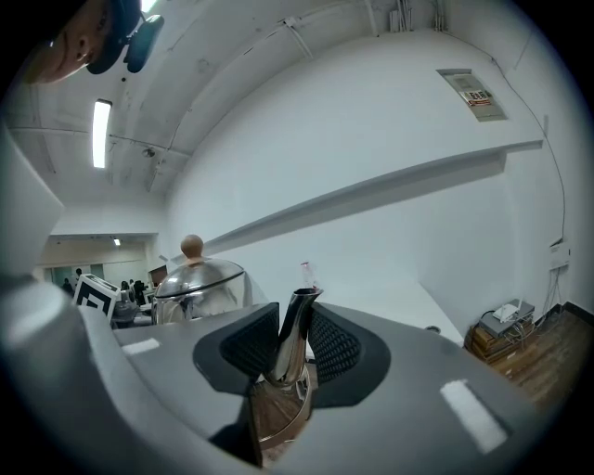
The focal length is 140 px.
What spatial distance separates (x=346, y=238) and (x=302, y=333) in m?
0.93

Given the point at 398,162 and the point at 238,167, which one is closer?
the point at 398,162

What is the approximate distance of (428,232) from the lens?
0.71m

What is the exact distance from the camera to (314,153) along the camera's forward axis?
0.90 metres

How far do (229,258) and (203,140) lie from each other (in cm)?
190.7

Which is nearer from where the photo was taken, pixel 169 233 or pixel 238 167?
pixel 238 167

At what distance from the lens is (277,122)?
3.456ft

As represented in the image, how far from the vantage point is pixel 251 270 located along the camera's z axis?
1.39 m

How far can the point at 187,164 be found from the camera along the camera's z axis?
1.99m

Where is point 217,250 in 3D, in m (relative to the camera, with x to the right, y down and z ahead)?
(-1.048, 0.203, 1.689)

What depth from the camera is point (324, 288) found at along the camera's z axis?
3.419ft

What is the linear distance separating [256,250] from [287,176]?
29.86 inches

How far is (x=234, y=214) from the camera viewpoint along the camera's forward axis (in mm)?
1288

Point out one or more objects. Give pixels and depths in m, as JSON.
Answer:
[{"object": "steel spout", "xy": [290, 349], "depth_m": 0.093}]

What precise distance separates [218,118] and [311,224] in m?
2.07

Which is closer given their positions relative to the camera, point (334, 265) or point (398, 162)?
point (398, 162)

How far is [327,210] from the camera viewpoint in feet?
3.36

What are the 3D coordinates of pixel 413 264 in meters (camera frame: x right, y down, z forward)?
(0.759, 0.192, 0.755)
